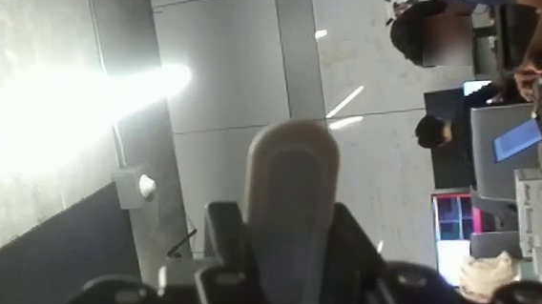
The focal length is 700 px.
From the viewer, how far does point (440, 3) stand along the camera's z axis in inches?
115.16

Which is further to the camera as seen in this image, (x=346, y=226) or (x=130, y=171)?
(x=130, y=171)

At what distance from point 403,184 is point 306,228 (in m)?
5.29

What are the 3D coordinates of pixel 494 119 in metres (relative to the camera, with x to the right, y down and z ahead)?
(0.945, -0.138, 3.253)

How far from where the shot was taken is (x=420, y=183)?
5310mm

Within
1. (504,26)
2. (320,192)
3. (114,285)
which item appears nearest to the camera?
(114,285)

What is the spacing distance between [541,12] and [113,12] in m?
3.53

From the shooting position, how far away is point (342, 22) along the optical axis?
17.308ft

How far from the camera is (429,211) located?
5332 mm

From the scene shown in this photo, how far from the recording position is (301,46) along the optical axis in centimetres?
541.7

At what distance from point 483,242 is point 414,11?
146.4cm

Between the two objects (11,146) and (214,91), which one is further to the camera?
(214,91)

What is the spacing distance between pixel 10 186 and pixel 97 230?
100.9 centimetres

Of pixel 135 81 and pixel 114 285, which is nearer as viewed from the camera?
pixel 114 285

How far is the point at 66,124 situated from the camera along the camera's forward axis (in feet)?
16.35

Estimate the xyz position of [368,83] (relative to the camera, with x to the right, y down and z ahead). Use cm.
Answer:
(68.4, -49.7, 529.9)

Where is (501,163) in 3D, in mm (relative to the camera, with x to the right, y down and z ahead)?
(926, 50, 3096)

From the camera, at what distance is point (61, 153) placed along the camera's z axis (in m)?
4.94

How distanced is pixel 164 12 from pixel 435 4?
324.4 centimetres

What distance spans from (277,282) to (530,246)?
9.048ft

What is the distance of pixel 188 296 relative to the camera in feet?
0.42

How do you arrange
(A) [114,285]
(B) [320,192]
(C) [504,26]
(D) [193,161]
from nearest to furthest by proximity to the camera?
(A) [114,285] → (B) [320,192] → (C) [504,26] → (D) [193,161]

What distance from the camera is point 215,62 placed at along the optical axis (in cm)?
566.8
